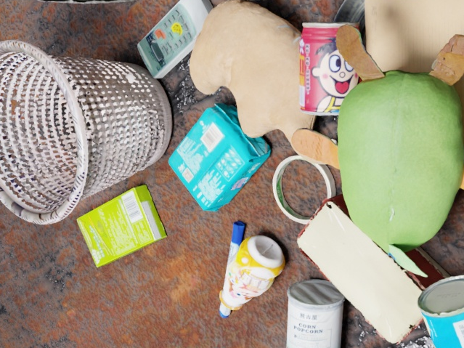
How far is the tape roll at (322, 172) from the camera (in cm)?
81.8
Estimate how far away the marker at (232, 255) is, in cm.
91.4
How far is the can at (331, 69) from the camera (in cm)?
70.4
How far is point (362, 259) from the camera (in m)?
0.710
